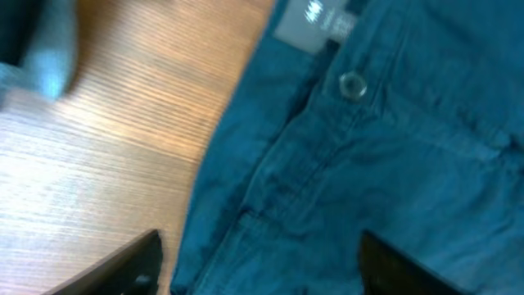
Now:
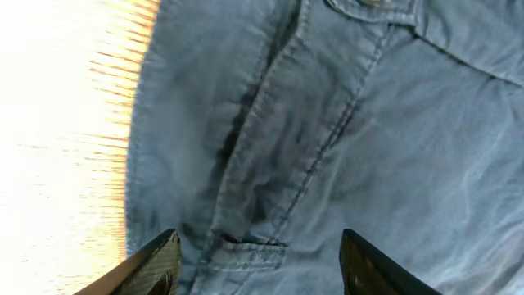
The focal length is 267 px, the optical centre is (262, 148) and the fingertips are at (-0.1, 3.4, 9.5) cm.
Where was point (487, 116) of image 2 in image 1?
[436, 167]
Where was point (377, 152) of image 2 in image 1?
[350, 181]
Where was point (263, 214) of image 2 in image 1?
[271, 205]
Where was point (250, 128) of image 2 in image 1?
[270, 155]
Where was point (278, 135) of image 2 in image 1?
[286, 161]
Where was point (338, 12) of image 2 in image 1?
[330, 101]
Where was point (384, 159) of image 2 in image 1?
[355, 186]
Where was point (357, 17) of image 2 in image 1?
[340, 105]
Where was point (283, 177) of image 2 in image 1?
[287, 186]
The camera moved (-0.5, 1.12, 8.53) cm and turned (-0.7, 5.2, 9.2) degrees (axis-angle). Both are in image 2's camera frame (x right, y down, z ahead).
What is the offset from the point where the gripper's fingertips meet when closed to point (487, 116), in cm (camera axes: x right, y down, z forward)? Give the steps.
Match in image 1: (436, 167)
Lens distortion: small
Without the rotation = (436, 167) rotated by (0.7, -5.2, -9.2) degrees = (404, 138)
Disparity in x = 404 - 487 = -83 px
Pixels from centre = 404 - 262 = 142 px
Depth = (focal length * move right - pixels from centre * move ahead) / disparity = (267 * (-0.5) - 142 * 8.53) / (-83) = (-133.5 - 1211.26) / (-83) = -1344.76 / (-83) = 16.2 cm
Right of the camera: about 13.9 cm
Down from the camera: about -1.9 cm
Offset = (right, down, depth) - fingertips = (13.9, -1.9, 16.2) - (-0.1, 3.4, 9.5) = (14.0, -5.3, 6.7) cm
Would the fingertips close on that exact spot? no
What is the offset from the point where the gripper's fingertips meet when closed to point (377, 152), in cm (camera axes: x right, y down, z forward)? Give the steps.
Match in image 1: (350, 181)
Lens distortion: small
Without the rotation = (350, 181) rotated by (0.7, -5.2, -9.2) degrees = (328, 165)
Disparity in x = 328 - 377 = -49 px
Pixels from centre = 328 - 262 = 66 px
Depth = (focal length * move right - pixels from centre * move ahead) / disparity = (267 * (-0.5) - 66 * 8.53) / (-49) = (-133.5 - 562.98) / (-49) = -696.48 / (-49) = 14.2 cm
Right of the camera = (x - centre x) * depth / focal length = (377 - 262) * 14.2 / 267 = 6.1 cm
Down from the camera = (y - centre y) * depth / focal length = (152 - 148) * 14.2 / 267 = 0.2 cm
Offset = (right, down, depth) - fingertips = (6.1, 0.2, 14.2) - (-0.1, 3.4, 9.5) = (6.2, -3.2, 4.7) cm
Would the fingertips close on that exact spot? no
